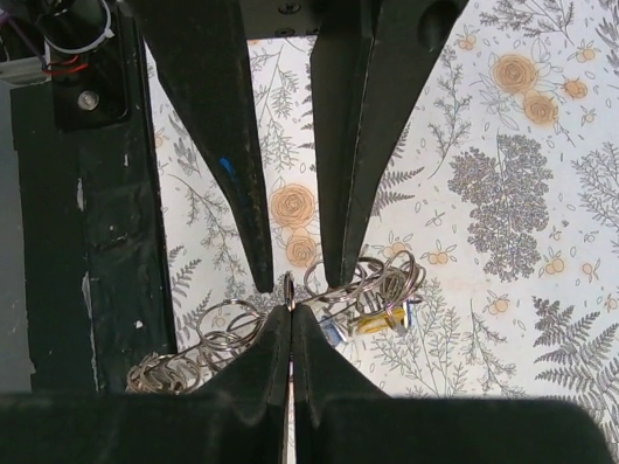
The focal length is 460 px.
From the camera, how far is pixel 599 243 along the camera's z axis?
38.9cm

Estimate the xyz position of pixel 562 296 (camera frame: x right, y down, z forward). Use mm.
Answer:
(208, 53, 379)

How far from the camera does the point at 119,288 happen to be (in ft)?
1.270

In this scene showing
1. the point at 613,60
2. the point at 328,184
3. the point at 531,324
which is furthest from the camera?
the point at 613,60

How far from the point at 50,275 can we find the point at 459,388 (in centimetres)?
35.7

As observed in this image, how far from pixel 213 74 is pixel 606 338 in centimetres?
39.8

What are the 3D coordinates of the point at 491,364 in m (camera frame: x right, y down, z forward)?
(0.146, 0.106, 0.367)

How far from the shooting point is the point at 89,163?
416 millimetres

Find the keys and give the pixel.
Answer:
(376, 316)

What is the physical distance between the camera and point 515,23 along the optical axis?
44.2 cm

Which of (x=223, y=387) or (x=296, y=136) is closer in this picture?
(x=223, y=387)

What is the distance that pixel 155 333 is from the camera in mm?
377

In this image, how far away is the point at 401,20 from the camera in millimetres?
91

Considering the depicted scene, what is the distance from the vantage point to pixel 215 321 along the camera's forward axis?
37.8 cm

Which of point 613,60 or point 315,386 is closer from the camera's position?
point 315,386

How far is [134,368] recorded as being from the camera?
1.205ft

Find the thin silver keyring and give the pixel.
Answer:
[290,290]

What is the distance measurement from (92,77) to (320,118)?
37.9 cm

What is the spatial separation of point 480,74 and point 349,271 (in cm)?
36.2
